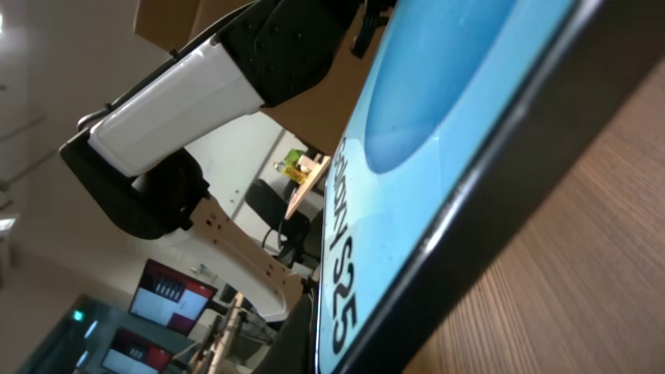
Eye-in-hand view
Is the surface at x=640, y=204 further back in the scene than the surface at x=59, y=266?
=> No
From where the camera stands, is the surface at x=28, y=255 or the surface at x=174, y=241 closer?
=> The surface at x=174, y=241
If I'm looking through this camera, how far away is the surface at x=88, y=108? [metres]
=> 2.77 m
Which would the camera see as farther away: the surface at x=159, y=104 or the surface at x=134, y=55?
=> The surface at x=134, y=55
